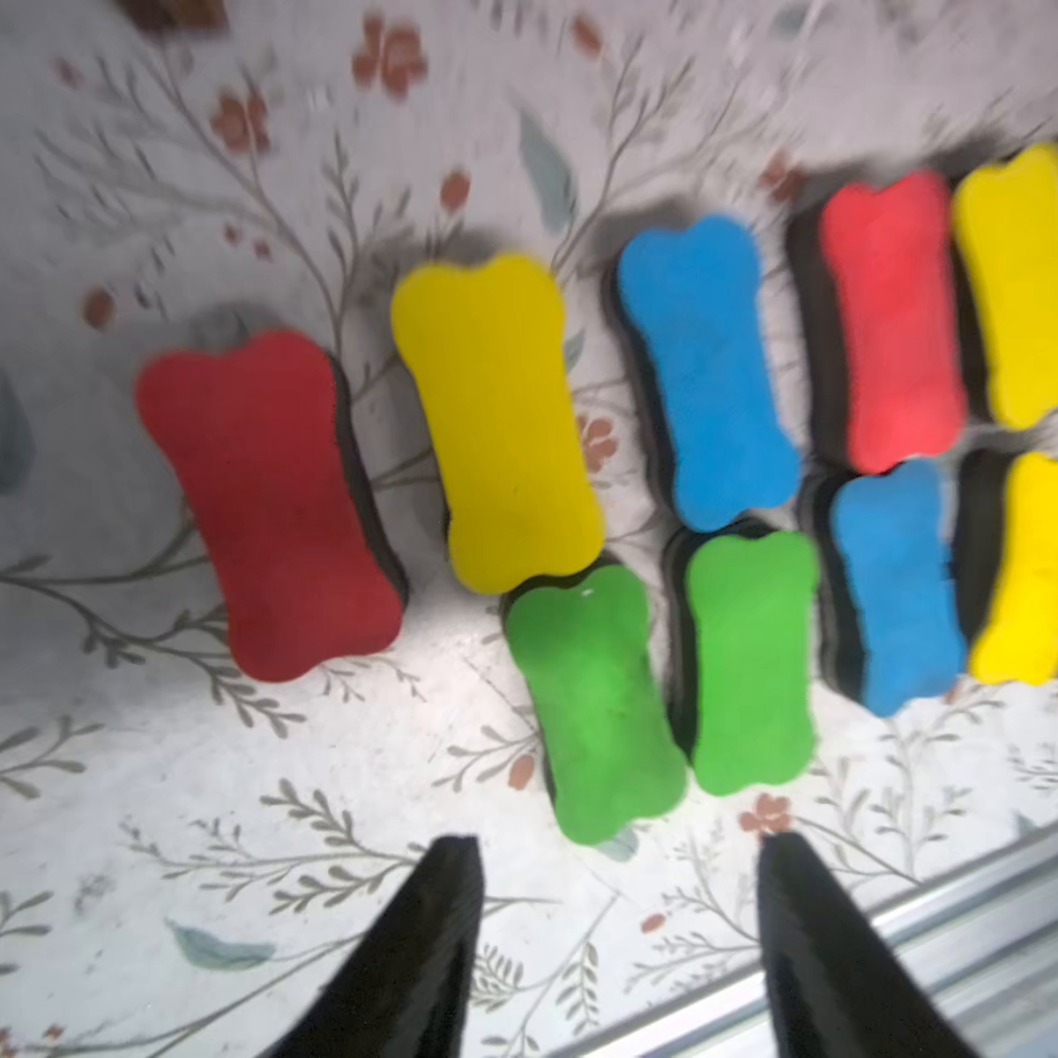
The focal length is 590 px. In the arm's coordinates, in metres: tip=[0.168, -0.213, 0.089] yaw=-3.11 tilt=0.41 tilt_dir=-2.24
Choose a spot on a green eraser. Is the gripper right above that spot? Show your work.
Green eraser: at (572, 629)
Spot straight below the gripper: (548, 705)
Gap right in the image ≈ 0.007 m
Gap up in the image ≈ 0.018 m
Image right, in the arm's axes = (cos(yaw), sin(yaw)) = (cos(-3.11), sin(-3.11)) = (-1.000, -0.032)
Image up, in the arm's axes = (-sin(yaw), cos(yaw)) = (0.032, -1.000)
Move = gap right · image right + gap up · image up = 0.007 · (-1.000, -0.032) + 0.018 · (0.032, -1.000) = (-0.006, -0.018) m
Target = tip + move = (0.168, -0.213) + (-0.006, -0.018) = (0.162, -0.231) m
Length of the move = √((-0.006)² + (-0.018)²) = 0.019 m
Lined up (within 0.02 m)? 0.019 < 0.02, so yes
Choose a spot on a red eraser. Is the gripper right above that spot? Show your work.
Red eraser: at (243, 416)
Spot straight below the gripper: (548, 705)
Gap right in the image ≈ -0.062 m
Gap up in the image ≈ 0.068 m
Image right, in the arm's axes = (cos(yaw), sin(yaw)) = (cos(-3.11), sin(-3.11)) = (-1.000, -0.032)
Image up, in the arm's axes = (-sin(yaw), cos(yaw)) = (0.032, -1.000)
Move = gap right · image right + gap up · image up = -0.062 · (-1.000, -0.032) + 0.068 · (0.032, -1.000) = (0.064, -0.066) m
Target = tip + move = (0.168, -0.213) + (0.064, -0.066) = (0.232, -0.279) m
Length of the move = √(0.064² + (-0.066)²) = 0.092 m
Lined up (within 0.02 m)? 0.092 ≥ 0.02, so no
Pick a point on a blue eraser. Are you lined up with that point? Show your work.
Blue eraser: at (690, 277)
Spot straight below the gripper: (548, 705)
Gap right in the image ≈ 0.036 m
Gap up in the image ≈ 0.099 m
Image right, in the arm's axes = (cos(yaw), sin(yaw)) = (cos(-3.11), sin(-3.11)) = (-1.000, -0.032)
Image up, in the arm's axes = (-sin(yaw), cos(yaw)) = (0.032, -1.000)
Move = gap right · image right + gap up · image up = 0.036 · (-1.000, -0.032) + 0.099 · (0.032, -1.000) = (-0.033, -0.100) m
Target = tip + move = (0.168, -0.213) + (-0.033, -0.100) = (0.135, -0.313) m
Length of the move = √((-0.033)² + (-0.100)²) = 0.105 m
Lined up (within 0.02 m)? 0.105 ≥ 0.02, so no
